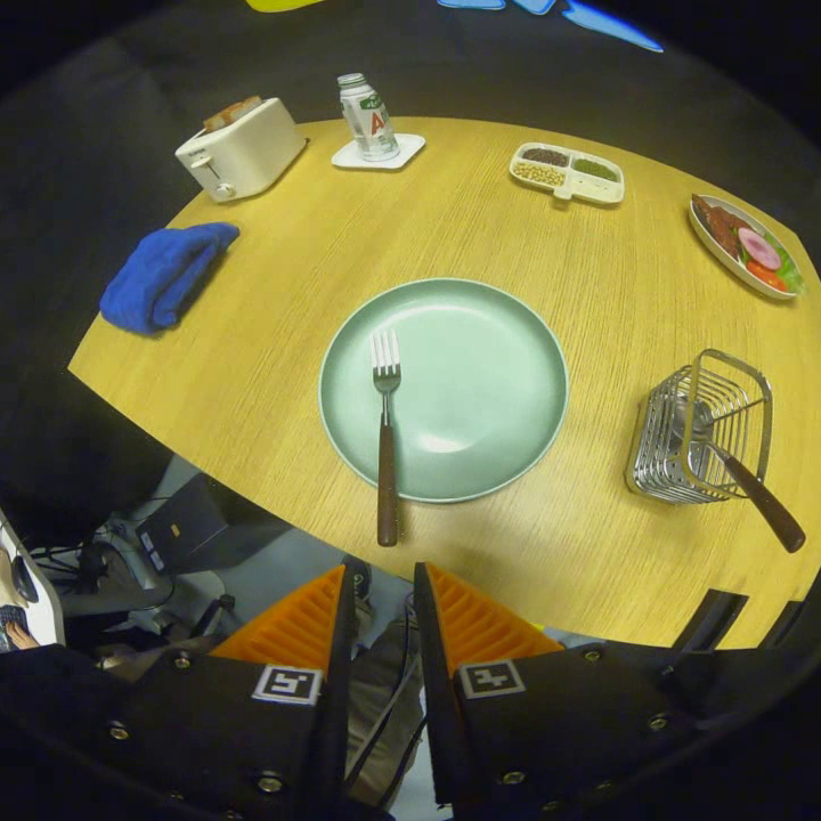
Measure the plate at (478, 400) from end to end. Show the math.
Actual size ≈ 20.5 cm
Edges: (319, 390), (567, 390)
Apparent size = 567 - 319 = 248 px
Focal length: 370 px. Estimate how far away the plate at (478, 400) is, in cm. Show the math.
Distance = focal length * actual size / apparent size = 370 * 20.5 / 248 = 30.6 cm
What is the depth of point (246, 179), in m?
0.436
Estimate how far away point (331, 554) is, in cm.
119.6
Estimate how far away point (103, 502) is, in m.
1.124
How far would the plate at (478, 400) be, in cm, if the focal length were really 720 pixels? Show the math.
Distance = focal length * actual size / apparent size = 720 * 20.5 / 248 = 59.5 cm
